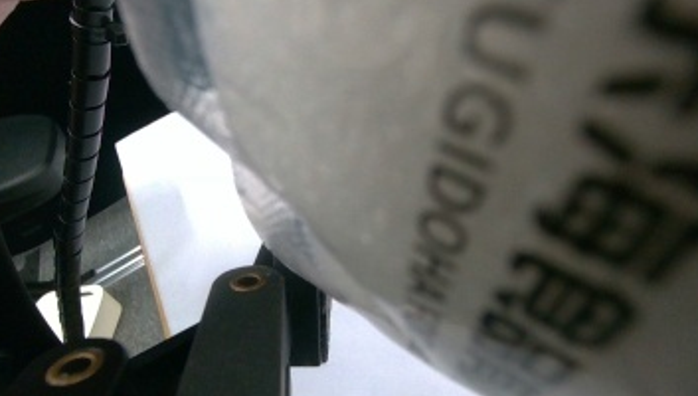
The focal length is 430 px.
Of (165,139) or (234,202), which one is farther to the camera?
(165,139)

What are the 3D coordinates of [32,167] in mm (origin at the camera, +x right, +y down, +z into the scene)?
(-178, -17, 243)

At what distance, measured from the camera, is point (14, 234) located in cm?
117.8

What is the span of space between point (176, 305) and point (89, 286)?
1.078 metres

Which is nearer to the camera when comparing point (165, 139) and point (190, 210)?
point (190, 210)

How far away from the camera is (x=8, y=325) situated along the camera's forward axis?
312mm

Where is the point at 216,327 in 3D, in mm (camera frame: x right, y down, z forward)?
(-22, 22, 72)

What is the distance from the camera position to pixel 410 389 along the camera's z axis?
19.3 centimetres

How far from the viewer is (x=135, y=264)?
1247 mm

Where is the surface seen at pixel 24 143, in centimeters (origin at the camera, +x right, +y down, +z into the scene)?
(-19.6, -3.3, 26.0)

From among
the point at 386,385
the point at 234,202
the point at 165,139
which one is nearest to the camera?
the point at 386,385

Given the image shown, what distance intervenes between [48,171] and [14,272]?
110mm

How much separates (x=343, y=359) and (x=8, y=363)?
0.278 metres

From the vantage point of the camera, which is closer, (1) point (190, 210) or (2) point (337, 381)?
(2) point (337, 381)

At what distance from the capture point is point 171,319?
0.256 meters

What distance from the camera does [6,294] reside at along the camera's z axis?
30.2cm

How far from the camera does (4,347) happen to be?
0.317 m

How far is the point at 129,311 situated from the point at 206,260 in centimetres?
104.9

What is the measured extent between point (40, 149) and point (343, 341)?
210 mm

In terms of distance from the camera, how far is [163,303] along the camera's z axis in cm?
26.6

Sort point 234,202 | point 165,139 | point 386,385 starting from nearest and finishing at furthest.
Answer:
point 386,385, point 234,202, point 165,139

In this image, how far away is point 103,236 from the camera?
1.339 metres

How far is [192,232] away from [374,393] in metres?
0.170
